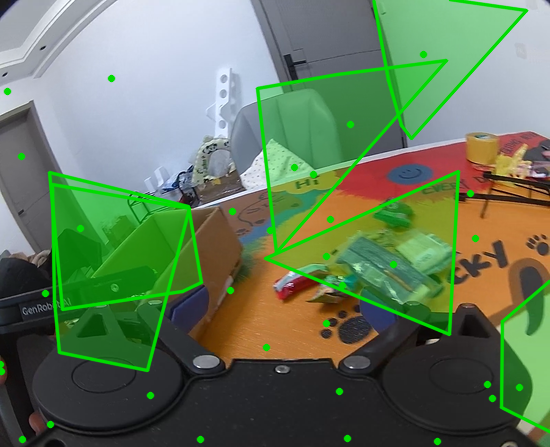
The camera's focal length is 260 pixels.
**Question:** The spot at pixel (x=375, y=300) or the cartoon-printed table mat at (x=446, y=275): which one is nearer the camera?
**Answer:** The spot at pixel (x=375, y=300) is the nearer one.

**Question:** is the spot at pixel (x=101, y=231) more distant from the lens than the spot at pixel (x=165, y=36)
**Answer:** yes

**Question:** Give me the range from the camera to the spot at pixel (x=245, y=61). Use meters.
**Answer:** About 1.618 m from the camera.

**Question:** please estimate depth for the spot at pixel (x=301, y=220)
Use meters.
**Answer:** It's about 0.441 m away.

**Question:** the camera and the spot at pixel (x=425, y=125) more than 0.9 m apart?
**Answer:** yes

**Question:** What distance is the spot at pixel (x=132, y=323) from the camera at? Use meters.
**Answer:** That's 0.076 m.

